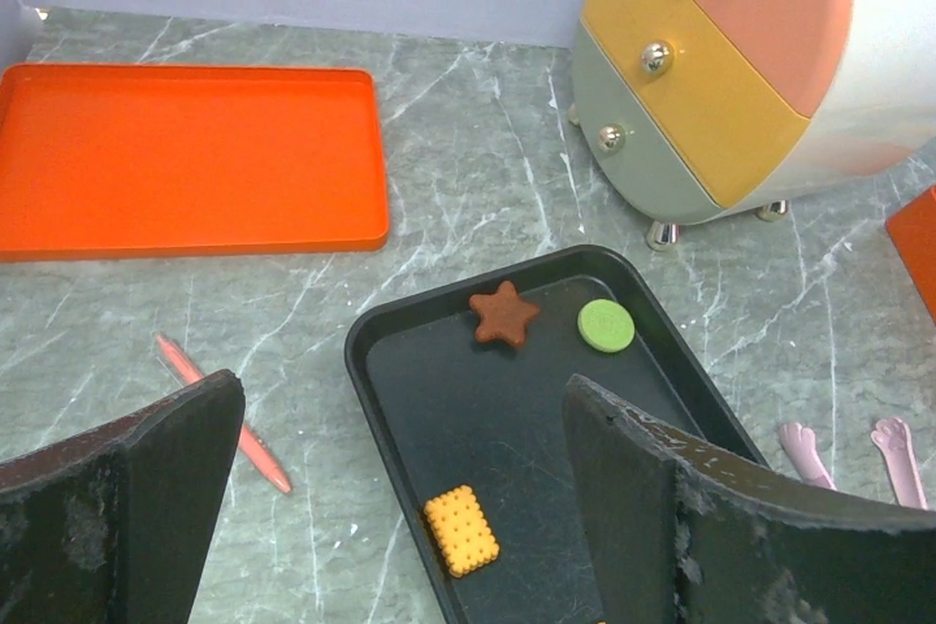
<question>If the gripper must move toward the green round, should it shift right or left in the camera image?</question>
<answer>Right.</answer>
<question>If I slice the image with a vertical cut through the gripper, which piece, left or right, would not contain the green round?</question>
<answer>Left.</answer>
